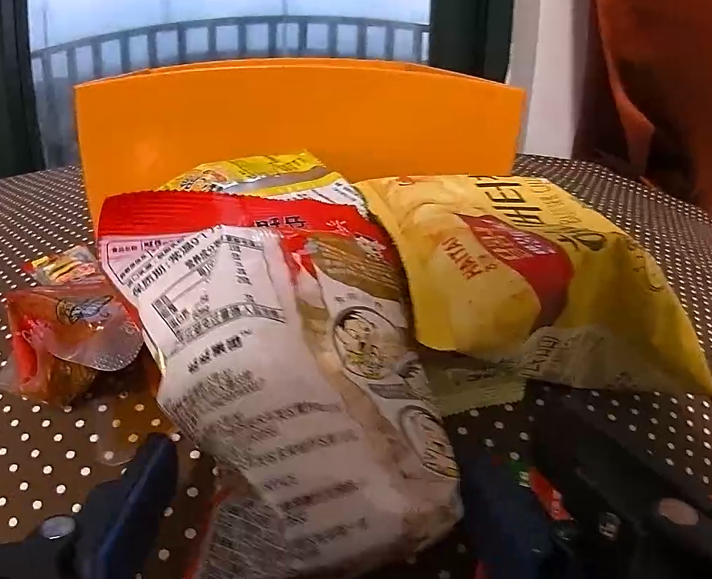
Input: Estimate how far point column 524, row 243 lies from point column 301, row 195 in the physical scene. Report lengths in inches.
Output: Approx. 3.8 in
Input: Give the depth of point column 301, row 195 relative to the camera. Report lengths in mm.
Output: Approx. 187 mm
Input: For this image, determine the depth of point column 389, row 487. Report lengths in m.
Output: Approx. 0.074 m
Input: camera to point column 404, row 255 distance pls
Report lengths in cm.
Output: Approx. 13.8 cm
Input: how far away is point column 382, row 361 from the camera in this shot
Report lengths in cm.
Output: Approx. 10.2 cm
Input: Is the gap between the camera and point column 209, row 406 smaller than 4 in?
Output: Yep
